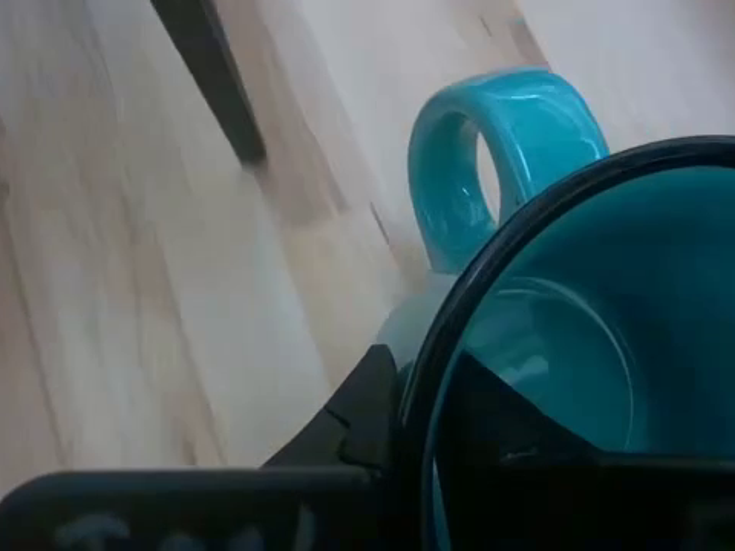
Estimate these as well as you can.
Looking through the camera, the handle at (506,153) is about 11.2 cm away.
Looking through the camera, the point at (672,97) is about 20.4 cm away.
Looking through the camera, the point at (274,170) is about 19.6 cm away.
Looking through the camera, the point at (23,343) is about 18.0 cm away.
Looking through the camera, the point at (107,322) is about 18.2 cm away.
Looking through the camera, the point at (210,187) is about 19.4 cm away.
The distance from the camera to the point at (210,144) comes out to 19.8 cm.
